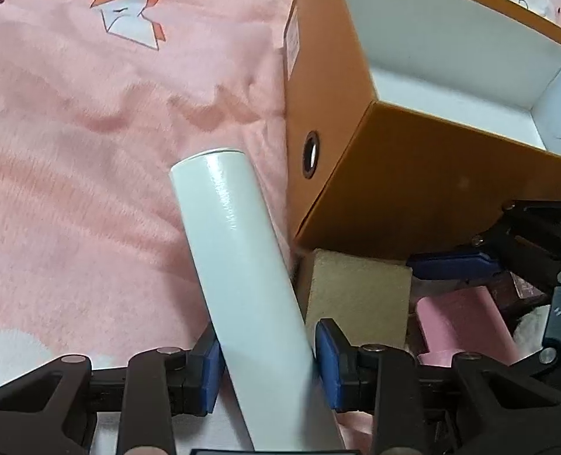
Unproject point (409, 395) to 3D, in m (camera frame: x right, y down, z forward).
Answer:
(0.026, 0.033, 0.078)

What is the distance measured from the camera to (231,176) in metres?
0.142

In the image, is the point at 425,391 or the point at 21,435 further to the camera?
the point at 425,391

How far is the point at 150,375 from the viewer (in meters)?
0.086

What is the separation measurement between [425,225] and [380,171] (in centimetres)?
5.2

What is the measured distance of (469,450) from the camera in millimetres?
58

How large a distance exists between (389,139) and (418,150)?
15mm

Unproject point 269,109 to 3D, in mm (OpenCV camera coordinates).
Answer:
(-7, -78, 281)

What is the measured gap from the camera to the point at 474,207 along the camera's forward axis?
0.199m

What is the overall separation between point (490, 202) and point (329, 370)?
0.132 metres

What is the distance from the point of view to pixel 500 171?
6.95 inches

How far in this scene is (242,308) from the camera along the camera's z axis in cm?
13.0

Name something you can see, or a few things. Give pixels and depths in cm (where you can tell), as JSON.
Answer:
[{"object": "pink blanket", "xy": [11, 118]}, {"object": "white case", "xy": [250, 293], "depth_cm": 13.1}, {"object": "orange box", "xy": [426, 188], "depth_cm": 18.7}]

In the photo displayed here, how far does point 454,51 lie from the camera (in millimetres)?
318

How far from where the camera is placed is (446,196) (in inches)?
7.55

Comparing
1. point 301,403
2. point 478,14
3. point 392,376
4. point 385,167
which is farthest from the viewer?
point 478,14

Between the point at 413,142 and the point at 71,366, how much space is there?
141 mm

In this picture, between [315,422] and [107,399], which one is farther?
[315,422]
